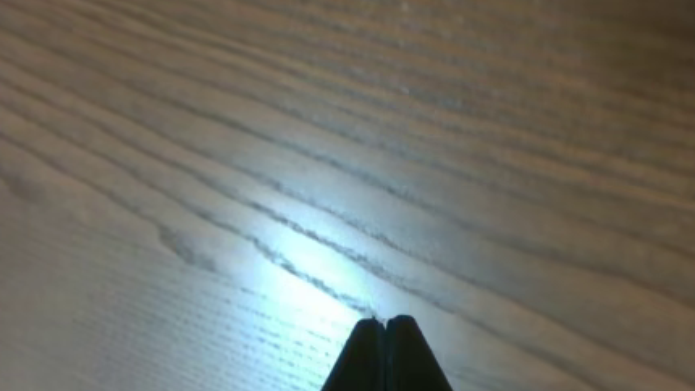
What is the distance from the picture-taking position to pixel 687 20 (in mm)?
141

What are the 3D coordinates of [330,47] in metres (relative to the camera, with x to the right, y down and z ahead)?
(-0.006, -0.051, 0.179)

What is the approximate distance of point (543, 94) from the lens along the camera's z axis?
6.28 inches

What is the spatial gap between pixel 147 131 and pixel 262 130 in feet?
0.169

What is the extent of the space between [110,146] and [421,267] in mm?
136

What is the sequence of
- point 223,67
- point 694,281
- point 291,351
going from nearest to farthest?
point 694,281, point 223,67, point 291,351

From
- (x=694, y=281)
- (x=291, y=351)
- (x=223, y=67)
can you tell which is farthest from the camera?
(x=291, y=351)

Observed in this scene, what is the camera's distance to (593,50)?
15.1cm

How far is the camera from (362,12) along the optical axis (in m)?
0.172

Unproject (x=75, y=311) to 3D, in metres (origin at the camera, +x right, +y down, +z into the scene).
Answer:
(-0.125, 0.053, 0.251)

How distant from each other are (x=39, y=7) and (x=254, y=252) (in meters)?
0.134

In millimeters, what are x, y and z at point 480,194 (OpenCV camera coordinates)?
(45, 0, 174)

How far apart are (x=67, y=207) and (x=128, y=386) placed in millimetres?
87

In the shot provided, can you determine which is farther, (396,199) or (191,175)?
(191,175)

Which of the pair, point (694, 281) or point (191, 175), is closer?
point (694, 281)

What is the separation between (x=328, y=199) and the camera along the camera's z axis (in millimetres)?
194

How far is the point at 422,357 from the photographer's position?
7.7 cm

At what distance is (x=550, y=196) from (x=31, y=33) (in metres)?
0.215

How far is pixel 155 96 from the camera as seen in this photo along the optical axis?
0.208 metres

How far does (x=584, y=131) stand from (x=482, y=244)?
50mm

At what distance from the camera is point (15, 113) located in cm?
23.4

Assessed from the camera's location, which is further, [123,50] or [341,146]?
[123,50]

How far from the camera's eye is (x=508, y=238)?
0.574 ft
